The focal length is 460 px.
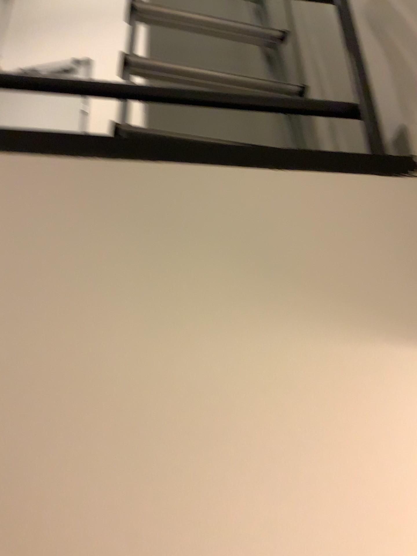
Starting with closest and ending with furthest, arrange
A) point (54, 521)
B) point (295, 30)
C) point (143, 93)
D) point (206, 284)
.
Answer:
point (54, 521) → point (206, 284) → point (143, 93) → point (295, 30)

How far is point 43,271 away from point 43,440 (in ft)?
0.76

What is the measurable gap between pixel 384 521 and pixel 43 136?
2.48 ft

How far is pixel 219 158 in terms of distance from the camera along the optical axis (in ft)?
2.70

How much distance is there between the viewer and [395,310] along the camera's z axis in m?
0.73

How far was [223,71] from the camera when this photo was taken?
4.97 feet

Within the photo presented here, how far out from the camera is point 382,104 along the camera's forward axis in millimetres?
989

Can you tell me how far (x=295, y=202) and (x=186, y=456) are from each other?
1.47 ft

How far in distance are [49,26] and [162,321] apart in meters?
3.88

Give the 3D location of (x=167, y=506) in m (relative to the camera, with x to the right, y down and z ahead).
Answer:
(-0.05, 0.29, 0.57)

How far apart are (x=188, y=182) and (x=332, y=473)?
0.49 metres

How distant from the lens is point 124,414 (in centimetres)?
61

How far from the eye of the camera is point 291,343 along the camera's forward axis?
27.1 inches

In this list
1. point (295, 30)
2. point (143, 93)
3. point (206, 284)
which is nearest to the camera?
point (206, 284)

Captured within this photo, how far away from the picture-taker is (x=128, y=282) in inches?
26.9

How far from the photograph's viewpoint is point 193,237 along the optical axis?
735 mm

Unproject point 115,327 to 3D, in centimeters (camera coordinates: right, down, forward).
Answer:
(-13, 8, 65)

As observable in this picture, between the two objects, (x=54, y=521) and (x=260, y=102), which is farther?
(x=260, y=102)

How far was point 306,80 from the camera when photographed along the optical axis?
1396 millimetres

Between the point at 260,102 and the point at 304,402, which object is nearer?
the point at 304,402

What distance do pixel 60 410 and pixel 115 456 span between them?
9 cm

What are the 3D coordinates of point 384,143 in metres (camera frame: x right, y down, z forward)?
(0.36, -0.26, 0.95)

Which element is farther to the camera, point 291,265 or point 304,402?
point 291,265
